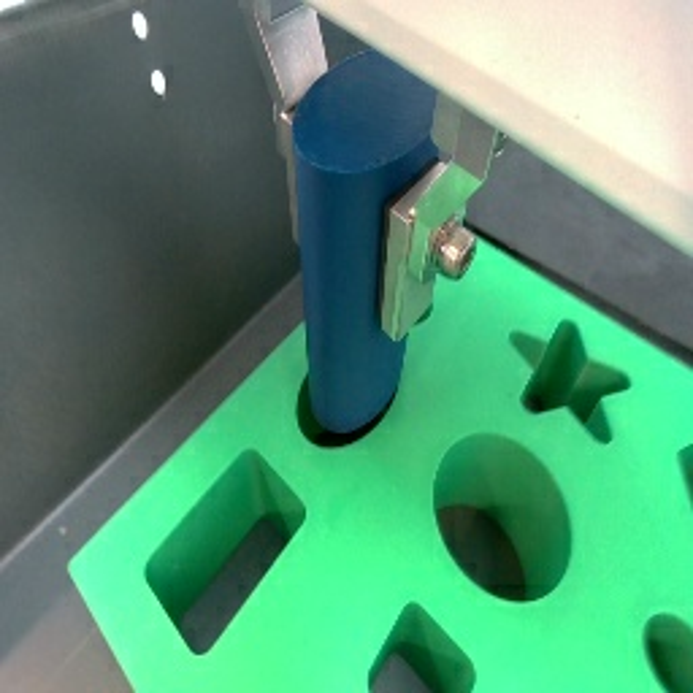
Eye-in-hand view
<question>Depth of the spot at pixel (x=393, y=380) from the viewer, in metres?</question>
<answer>About 0.179 metres from the camera.</answer>
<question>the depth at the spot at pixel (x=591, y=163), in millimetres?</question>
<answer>The depth is 65 millimetres.</answer>
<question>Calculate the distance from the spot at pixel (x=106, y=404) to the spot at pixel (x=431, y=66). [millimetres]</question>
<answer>Around 208 millimetres.</answer>
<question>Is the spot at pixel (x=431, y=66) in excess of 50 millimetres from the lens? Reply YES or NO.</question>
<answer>YES.</answer>
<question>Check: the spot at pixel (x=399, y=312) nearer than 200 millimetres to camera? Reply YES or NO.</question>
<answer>YES.</answer>
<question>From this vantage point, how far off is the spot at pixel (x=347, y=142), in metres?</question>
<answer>Approximately 0.113 metres.</answer>
